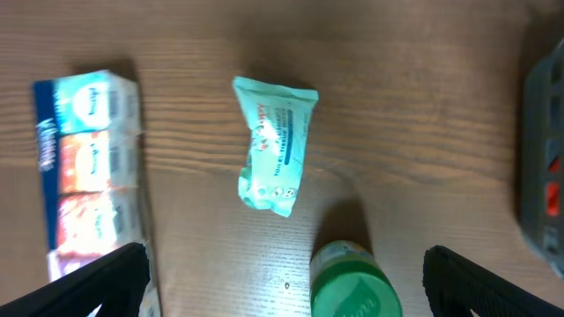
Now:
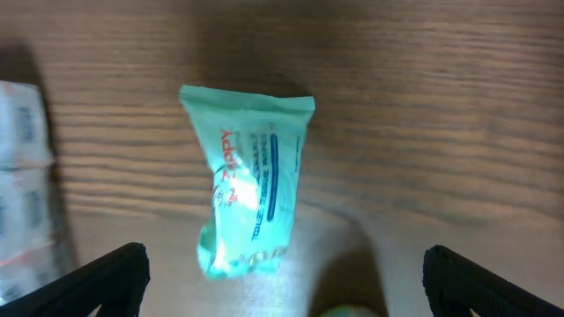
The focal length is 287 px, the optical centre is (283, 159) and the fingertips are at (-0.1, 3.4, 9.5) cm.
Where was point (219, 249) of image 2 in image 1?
[254, 180]
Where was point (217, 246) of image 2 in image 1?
[252, 177]
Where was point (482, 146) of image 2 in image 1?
[436, 126]
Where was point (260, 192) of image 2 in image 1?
[280, 144]
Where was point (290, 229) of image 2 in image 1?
[300, 175]
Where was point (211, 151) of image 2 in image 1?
[251, 115]
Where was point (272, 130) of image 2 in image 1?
[289, 107]
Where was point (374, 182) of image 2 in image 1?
[359, 150]
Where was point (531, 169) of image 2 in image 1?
[473, 142]
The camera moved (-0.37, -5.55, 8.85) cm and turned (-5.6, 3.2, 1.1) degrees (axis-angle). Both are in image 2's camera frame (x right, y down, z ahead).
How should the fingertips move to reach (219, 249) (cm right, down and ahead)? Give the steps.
Same point in image 1: (254, 180)
Lens distortion: small
With the camera's turn undone = (254, 180) rotated by (5.6, -3.2, -1.1) degrees = (238, 153)
Parallax in y = 153 - 249 = -96 px
Pixels from centre = 153 - 159 = -6 px
Depth = (focal length × move down - pixels from centre × move ahead) / parallax = (287 × (-5.55) - (-6) × 8.85) / (-96) = (-1592.85 - (-53.1)) / (-96) = -1539.75 / (-96) = 16.0 cm
Right of the camera = (x - centre x) × depth / focal length = (219 - 283) × 16.0 / 287 = -3.6 cm
Down from the camera = (y - centre y) × depth / focal length = (249 - 159) × 16.0 / 287 = 5.0 cm
Offset = (right, down, depth) - fingertips = (-3.6, 5.0, 16.0) - (-0.1, 3.4, 9.5) = (-3.5, 1.6, 6.5) cm
Is that point where the fingertips would close? no
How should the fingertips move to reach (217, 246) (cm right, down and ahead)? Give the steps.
Same point in image 1: (252, 177)
Lens distortion: small
With the camera's turn undone = (252, 177) rotated by (5.6, -3.2, -1.1) degrees = (236, 150)
Parallax in y = 150 - 246 = -96 px
Pixels from centre = 150 - 159 = -9 px
Depth = (focal length × move down - pixels from centre × move ahead) / parallax = (287 × (-5.55) - (-9) × 8.85) / (-96) = (-1592.85 - (-79.65)) / (-96) = -1513.2 / (-96) = 15.8 cm
Right of the camera = (x - centre x) × depth / focal length = (217 - 283) × 15.8 / 287 = -3.6 cm
Down from the camera = (y - centre y) × depth / focal length = (246 - 159) × 15.8 / 287 = 4.8 cm
Offset = (right, down, depth) - fingertips = (-3.6, 4.8, 15.8) - (-0.1, 3.4, 9.5) = (-3.5, 1.4, 6.3) cm
Is that point where the fingertips would close? no
